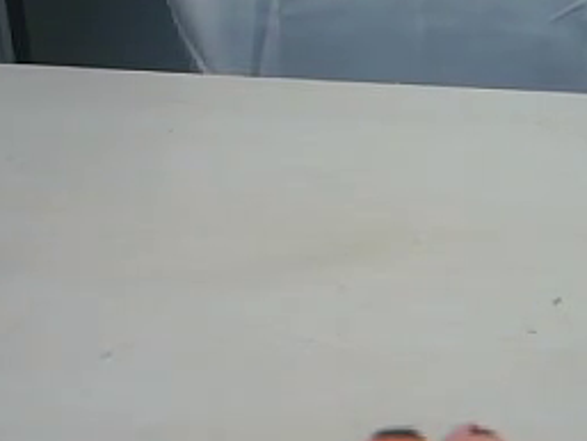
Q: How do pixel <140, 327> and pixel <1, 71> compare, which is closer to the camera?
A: Pixel <140, 327>
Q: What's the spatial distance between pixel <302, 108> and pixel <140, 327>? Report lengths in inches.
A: 8.8 in
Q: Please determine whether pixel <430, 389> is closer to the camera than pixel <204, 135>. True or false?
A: True
